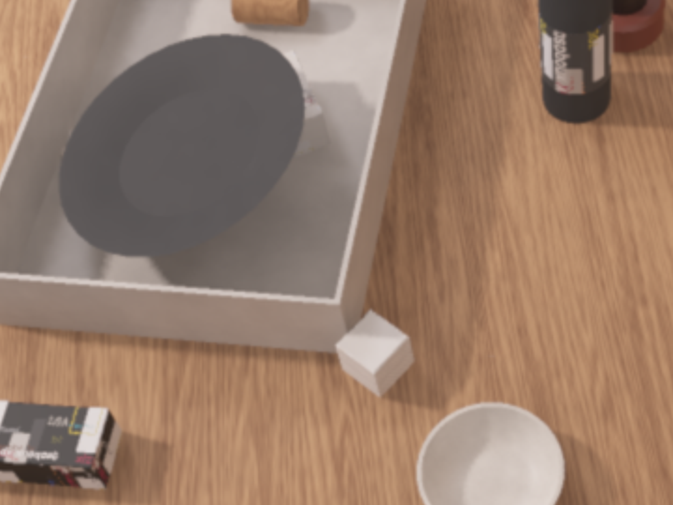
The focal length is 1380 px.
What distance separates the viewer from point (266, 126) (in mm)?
1117

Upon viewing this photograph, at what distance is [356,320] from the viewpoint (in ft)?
3.561

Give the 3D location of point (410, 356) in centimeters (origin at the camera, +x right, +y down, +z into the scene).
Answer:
(5.7, 7.9, 106.1)

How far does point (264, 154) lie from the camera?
3.606ft

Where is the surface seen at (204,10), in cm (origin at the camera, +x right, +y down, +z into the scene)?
(-12.5, -23.0, 131.2)

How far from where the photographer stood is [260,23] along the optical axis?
1277 mm

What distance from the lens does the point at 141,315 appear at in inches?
43.07

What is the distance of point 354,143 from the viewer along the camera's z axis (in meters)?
1.197

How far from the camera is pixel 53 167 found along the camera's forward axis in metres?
1.226

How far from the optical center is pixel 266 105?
1.127m

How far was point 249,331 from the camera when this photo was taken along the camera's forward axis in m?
1.085
